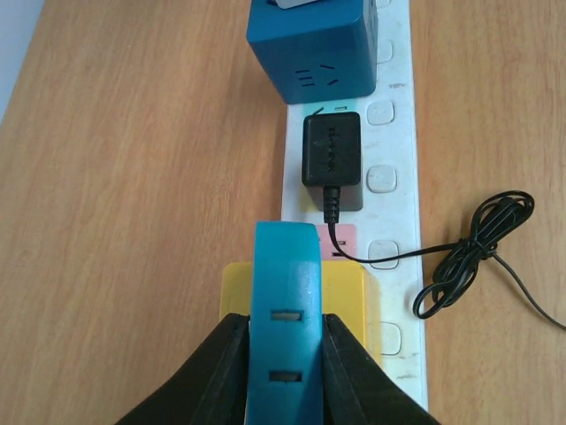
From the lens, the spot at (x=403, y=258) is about 0.175 m away.
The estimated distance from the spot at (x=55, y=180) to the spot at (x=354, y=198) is 0.310 m.
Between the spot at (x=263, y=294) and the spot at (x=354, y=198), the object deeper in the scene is the spot at (x=354, y=198).
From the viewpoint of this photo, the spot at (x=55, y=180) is 0.338 m away.
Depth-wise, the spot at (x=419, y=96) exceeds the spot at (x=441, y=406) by 0.048 m.
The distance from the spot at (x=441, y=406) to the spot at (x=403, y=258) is 0.082 m.
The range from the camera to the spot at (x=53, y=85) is 0.381 m.
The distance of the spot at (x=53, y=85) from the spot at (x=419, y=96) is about 0.382 m.
